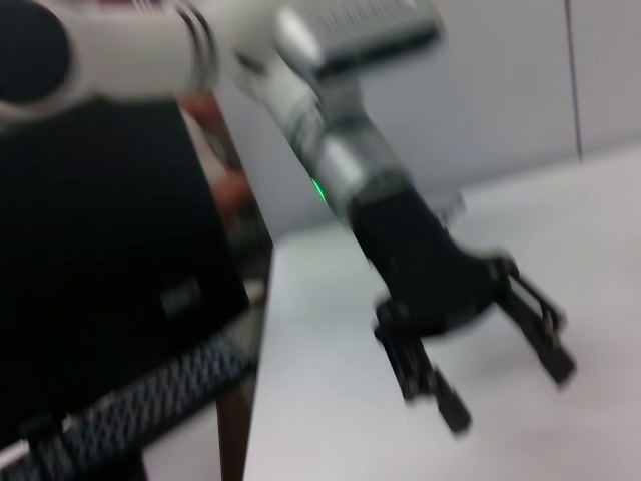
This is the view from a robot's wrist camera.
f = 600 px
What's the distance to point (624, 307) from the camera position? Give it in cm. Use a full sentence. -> The depth of point (624, 307) is 50.2 cm.
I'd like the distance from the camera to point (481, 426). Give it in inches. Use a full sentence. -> From where the picture was taken, point (481, 426) is about 17.7 in away.
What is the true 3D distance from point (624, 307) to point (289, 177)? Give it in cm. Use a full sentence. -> Measured in 3D, the distance from point (624, 307) to point (289, 177) is 42.5 cm.
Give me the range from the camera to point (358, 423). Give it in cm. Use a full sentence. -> The depth of point (358, 423) is 48.5 cm.
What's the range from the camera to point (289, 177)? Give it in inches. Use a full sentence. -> From the viewpoint of this photo, point (289, 177) is 30.7 in away.
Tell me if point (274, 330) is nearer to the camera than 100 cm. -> Yes
